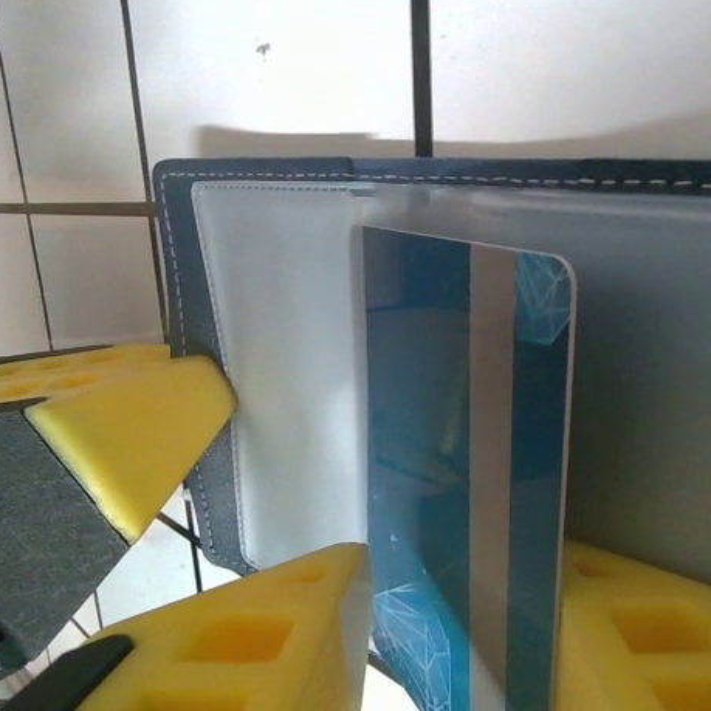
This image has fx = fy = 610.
The z-distance from the camera to the credit cards near column 454, row 434 is 8.1cm.
Relative to where the jaws point in the wrist view, the credit cards near column 454, row 434 is 2.5cm up.
